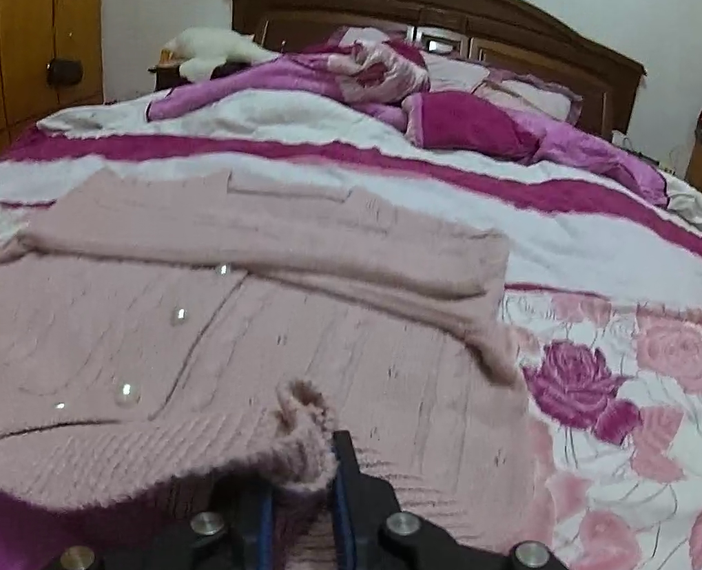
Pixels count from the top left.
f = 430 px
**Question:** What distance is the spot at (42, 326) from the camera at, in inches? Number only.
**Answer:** 9.1

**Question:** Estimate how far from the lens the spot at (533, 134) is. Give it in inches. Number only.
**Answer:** 29.7

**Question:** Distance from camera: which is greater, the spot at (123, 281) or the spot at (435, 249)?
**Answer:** spot at (435, 249)

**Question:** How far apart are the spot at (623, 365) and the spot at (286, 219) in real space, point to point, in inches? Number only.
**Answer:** 12.6

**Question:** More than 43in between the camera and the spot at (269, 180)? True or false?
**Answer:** False

